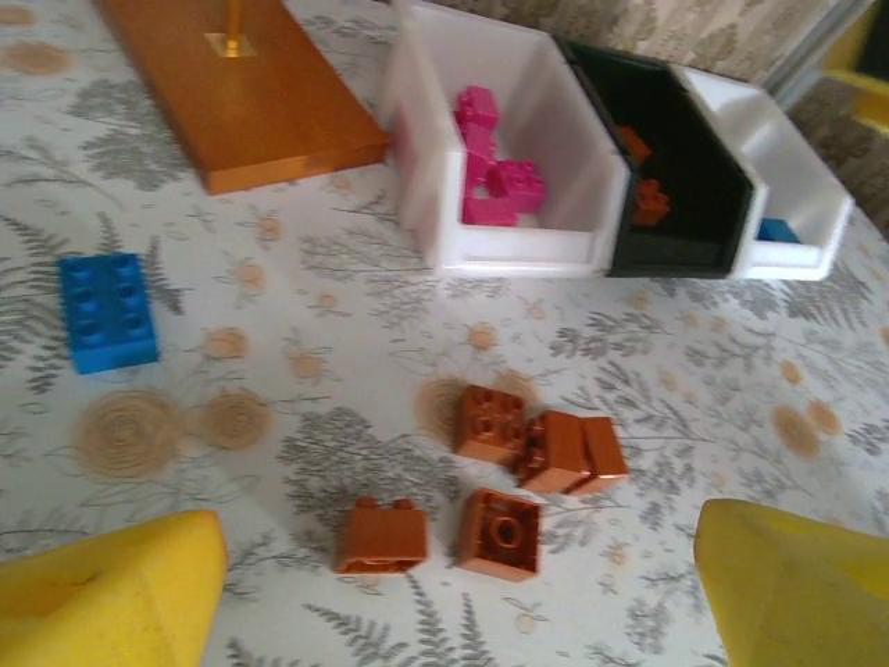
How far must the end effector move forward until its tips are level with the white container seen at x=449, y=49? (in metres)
0.35 meters.
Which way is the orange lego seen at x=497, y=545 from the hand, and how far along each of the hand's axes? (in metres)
Right: 0.02 meters; down: 0.11 meters; forward: 0.10 meters.
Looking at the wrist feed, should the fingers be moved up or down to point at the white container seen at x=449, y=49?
Up.
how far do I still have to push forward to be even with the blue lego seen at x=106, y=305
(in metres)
0.14 meters.
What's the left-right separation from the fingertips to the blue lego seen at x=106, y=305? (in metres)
Left: 0.15 meters.
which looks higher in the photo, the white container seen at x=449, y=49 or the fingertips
The white container seen at x=449, y=49.
